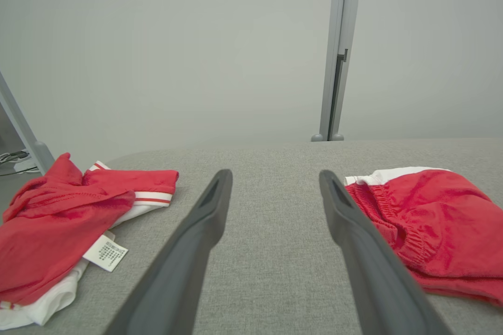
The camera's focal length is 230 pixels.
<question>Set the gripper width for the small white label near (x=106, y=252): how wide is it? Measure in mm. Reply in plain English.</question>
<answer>A gripper closing on the small white label near (x=106, y=252) needs an opening of about 30 millimetres.</answer>
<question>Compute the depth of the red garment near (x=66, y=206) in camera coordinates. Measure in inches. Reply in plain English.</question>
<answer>The z-distance from the camera to the red garment near (x=66, y=206) is 8.7 inches.</answer>
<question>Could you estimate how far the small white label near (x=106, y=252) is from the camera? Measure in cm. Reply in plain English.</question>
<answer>The small white label near (x=106, y=252) lies at roughly 22.4 centimetres from the camera.</answer>
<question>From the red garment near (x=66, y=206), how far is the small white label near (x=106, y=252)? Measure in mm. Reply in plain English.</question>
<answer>Measured in 3D, the distance from the red garment near (x=66, y=206) to the small white label near (x=106, y=252) is 62 millimetres.</answer>
